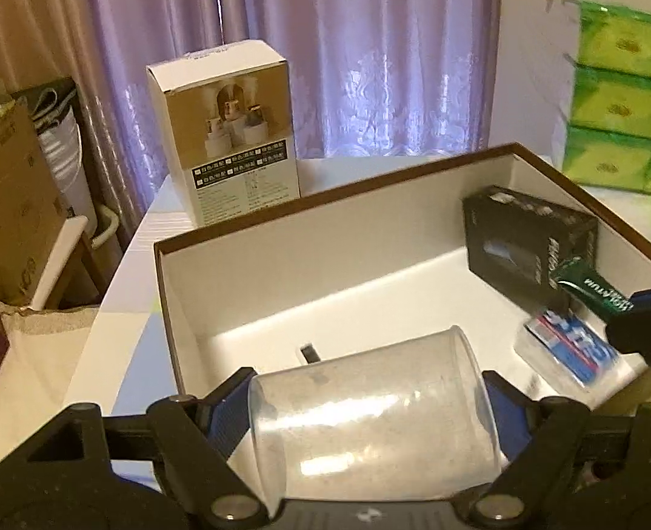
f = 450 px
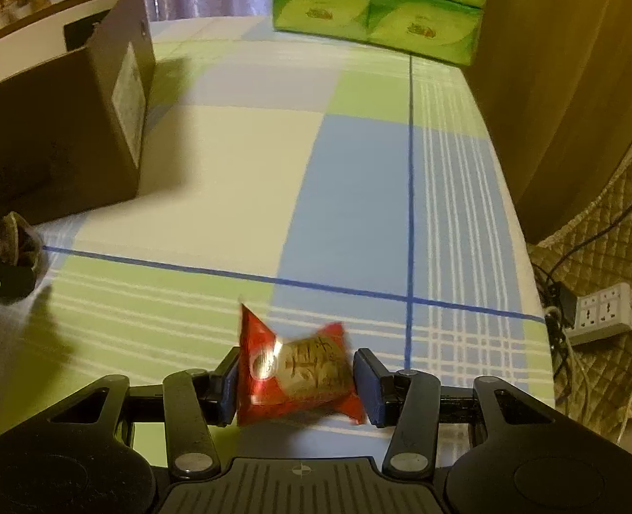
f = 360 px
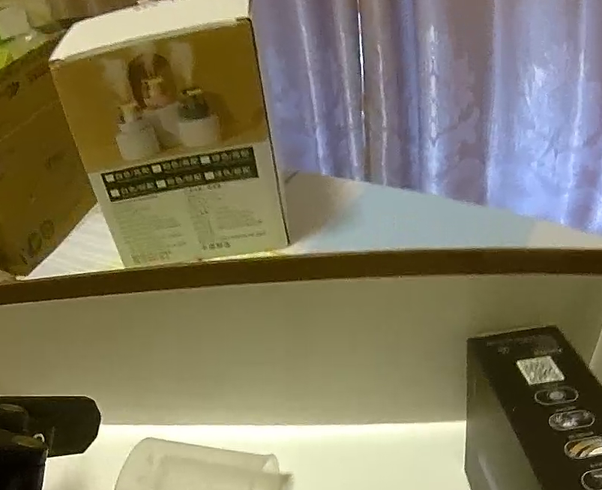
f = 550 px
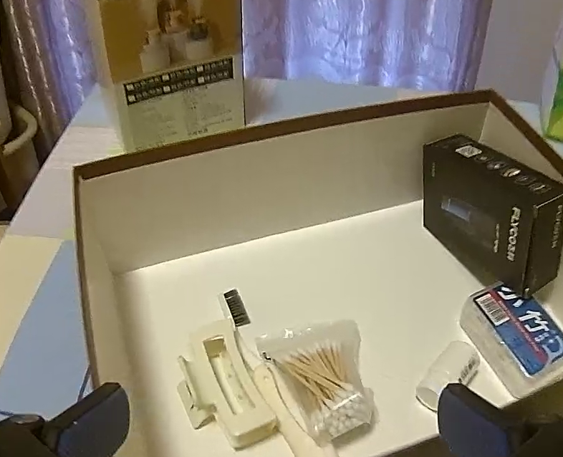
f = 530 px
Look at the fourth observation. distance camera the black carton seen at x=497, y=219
36.7 cm.
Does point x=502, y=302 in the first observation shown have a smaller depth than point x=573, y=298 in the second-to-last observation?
No.
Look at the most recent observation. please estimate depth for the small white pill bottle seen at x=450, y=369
33.9 cm.
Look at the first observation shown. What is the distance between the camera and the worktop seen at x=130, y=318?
43.0 cm.
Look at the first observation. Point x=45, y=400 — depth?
67.5 cm.
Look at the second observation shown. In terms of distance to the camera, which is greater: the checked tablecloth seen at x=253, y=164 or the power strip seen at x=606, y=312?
The power strip.
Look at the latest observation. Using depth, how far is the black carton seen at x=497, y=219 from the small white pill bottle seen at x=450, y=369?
11.4 cm.
